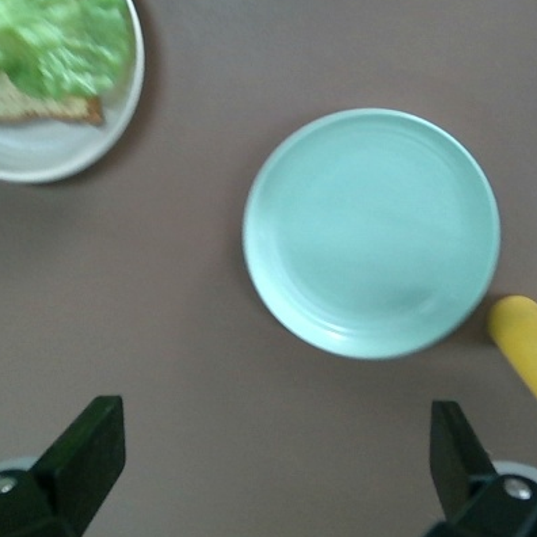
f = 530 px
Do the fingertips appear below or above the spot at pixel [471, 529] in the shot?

above

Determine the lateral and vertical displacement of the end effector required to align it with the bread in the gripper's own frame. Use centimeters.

left: 23.2 centimeters; up: 12.2 centimeters

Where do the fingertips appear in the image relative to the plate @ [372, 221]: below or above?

below

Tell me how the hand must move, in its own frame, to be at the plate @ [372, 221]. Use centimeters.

right: 5.9 centimeters; up: 2.8 centimeters; forward: 27.1 centimeters

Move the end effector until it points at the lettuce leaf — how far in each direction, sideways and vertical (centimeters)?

left: 18.4 centimeters; up: 17.8 centimeters

